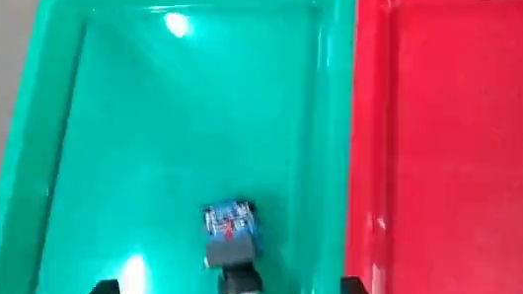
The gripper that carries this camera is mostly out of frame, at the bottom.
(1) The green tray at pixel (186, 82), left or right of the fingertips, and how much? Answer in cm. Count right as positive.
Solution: -4.7
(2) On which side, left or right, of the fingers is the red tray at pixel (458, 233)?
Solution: right
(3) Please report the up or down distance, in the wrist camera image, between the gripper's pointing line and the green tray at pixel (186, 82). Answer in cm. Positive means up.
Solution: +9.2
